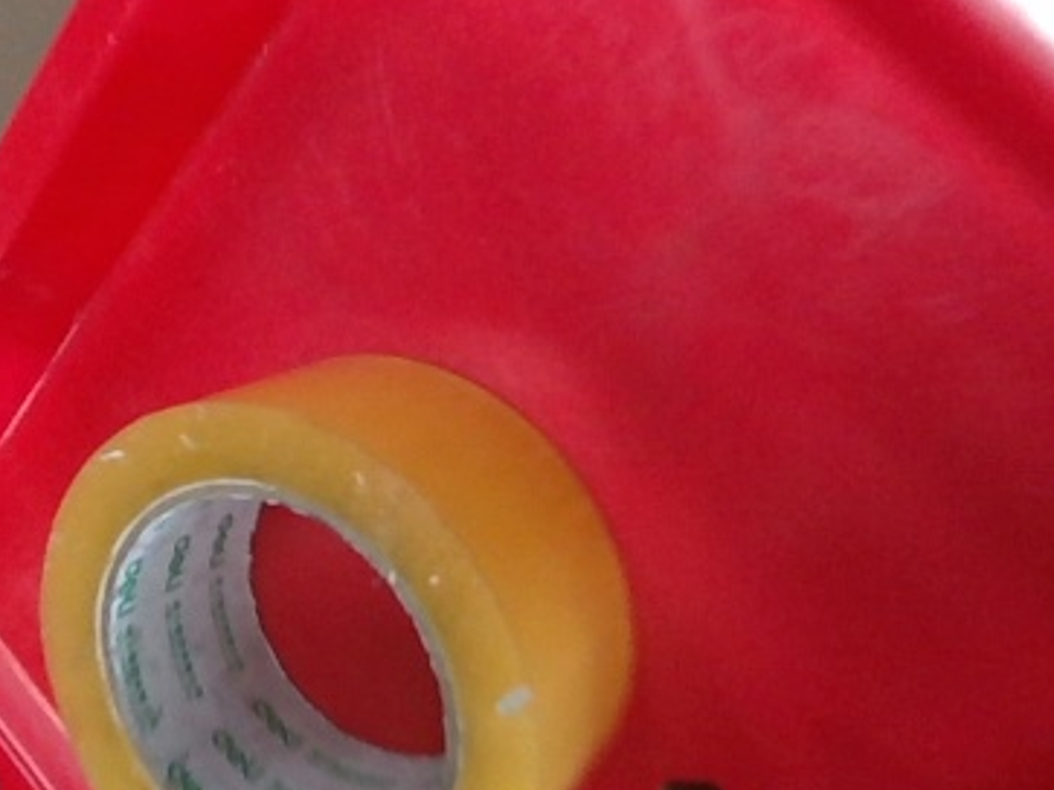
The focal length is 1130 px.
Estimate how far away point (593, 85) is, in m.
0.213
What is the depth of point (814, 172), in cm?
19.9
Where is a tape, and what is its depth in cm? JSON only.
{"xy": [344, 660], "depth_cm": 27.2}
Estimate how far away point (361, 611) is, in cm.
26.6
